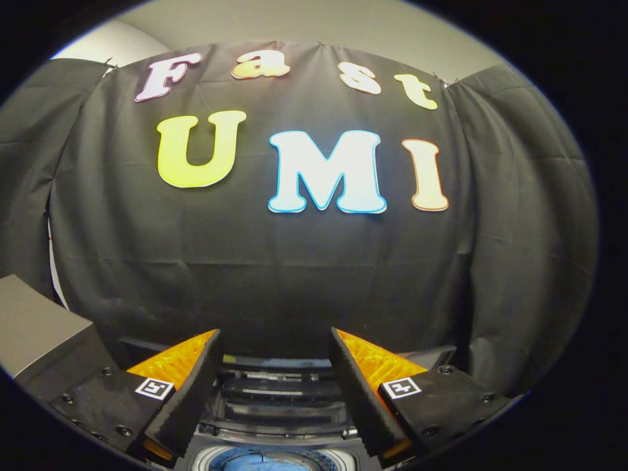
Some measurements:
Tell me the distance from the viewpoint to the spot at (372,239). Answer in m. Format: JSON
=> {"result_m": 0.668}
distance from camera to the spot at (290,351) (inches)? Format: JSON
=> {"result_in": 26.8}
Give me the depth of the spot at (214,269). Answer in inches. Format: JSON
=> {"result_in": 24.9}
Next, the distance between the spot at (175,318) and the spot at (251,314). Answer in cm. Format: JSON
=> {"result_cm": 28.3}
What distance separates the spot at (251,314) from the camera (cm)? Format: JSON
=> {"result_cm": 65.5}
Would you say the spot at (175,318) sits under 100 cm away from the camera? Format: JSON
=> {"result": true}
